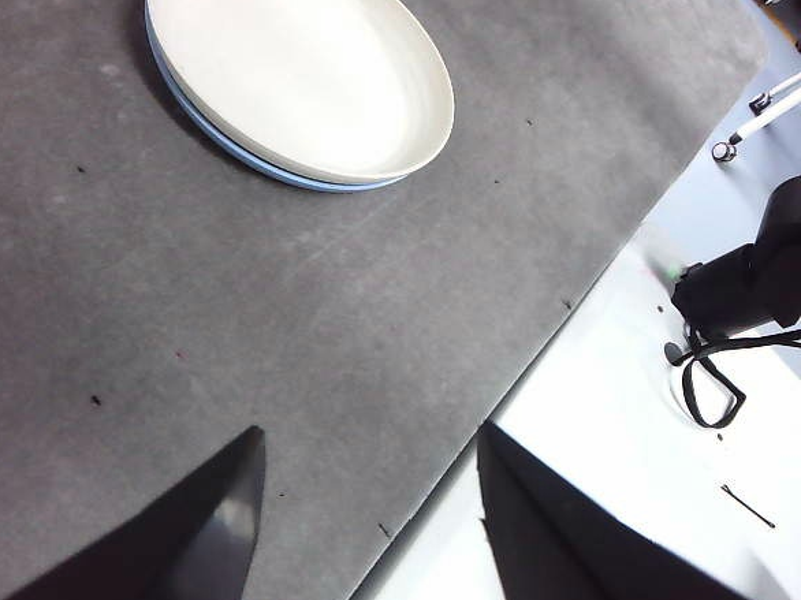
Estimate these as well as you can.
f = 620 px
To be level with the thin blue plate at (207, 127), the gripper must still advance 9.9 inches.
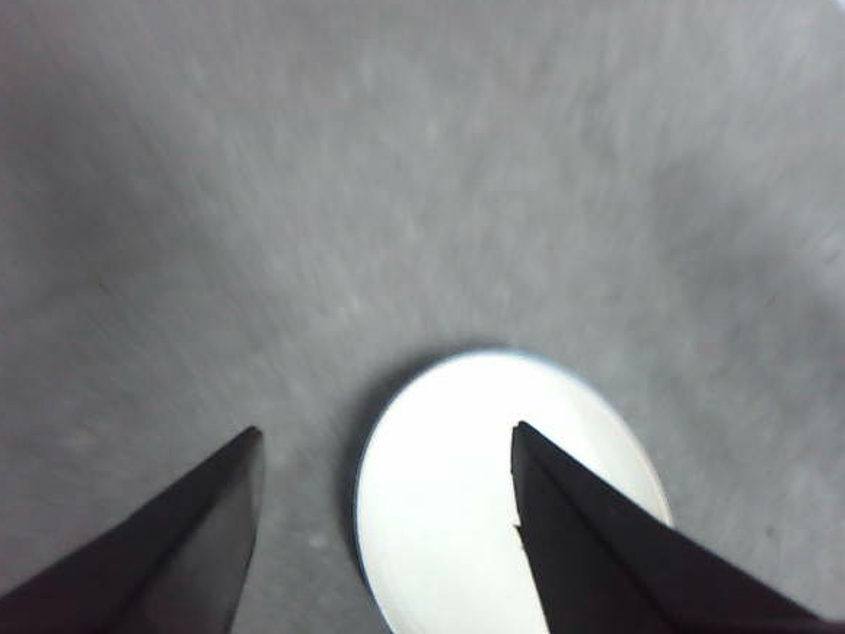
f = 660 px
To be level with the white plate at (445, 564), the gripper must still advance 8.0 inches.
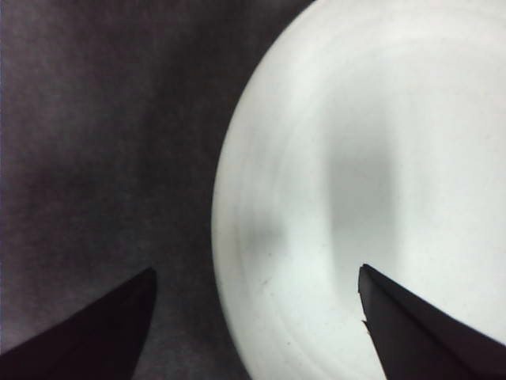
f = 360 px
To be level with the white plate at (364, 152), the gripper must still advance 1.7 inches.
